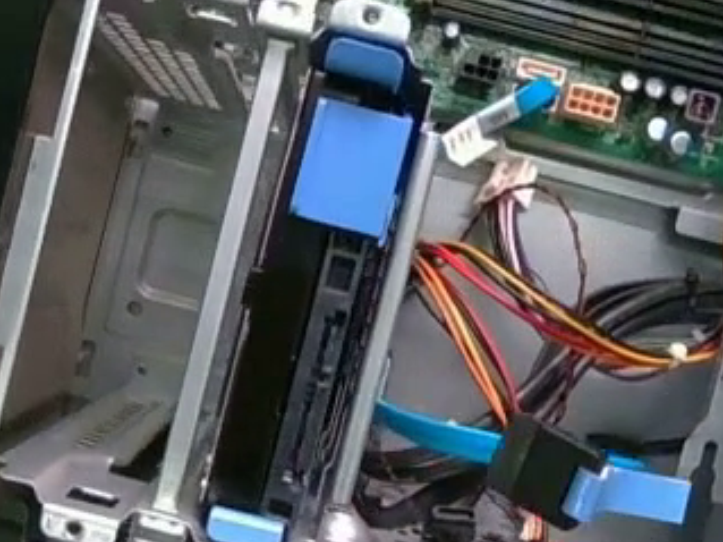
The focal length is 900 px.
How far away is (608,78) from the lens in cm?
34.0

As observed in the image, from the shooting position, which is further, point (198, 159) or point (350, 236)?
point (198, 159)

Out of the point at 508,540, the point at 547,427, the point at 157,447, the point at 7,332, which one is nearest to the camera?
the point at 547,427

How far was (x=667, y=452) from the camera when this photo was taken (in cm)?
34.9

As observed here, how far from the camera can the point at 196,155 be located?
347mm

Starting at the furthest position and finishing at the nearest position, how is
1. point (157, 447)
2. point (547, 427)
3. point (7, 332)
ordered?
point (157, 447) > point (7, 332) > point (547, 427)

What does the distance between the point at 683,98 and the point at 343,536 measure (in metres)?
0.20

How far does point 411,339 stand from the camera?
35.2 cm

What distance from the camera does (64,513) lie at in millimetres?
192

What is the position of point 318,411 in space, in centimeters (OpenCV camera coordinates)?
(-1.0, 3.2, 20.1)

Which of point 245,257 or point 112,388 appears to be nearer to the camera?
point 245,257

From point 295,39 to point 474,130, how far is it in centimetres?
10.5

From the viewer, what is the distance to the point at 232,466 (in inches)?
7.80

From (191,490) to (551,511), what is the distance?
0.290 ft

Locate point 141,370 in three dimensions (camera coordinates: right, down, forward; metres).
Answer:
(-0.086, 0.039, 0.345)

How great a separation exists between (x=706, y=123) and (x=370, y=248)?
0.19m

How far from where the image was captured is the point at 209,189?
34.7cm

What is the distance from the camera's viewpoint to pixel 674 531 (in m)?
0.35

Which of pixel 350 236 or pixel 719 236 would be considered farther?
pixel 719 236

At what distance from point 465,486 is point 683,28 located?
18.5 cm

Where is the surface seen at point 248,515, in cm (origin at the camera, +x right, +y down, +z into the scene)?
(-2.5, 5.3, 19.1)

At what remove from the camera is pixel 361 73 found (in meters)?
0.19

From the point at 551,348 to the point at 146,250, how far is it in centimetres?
15.7
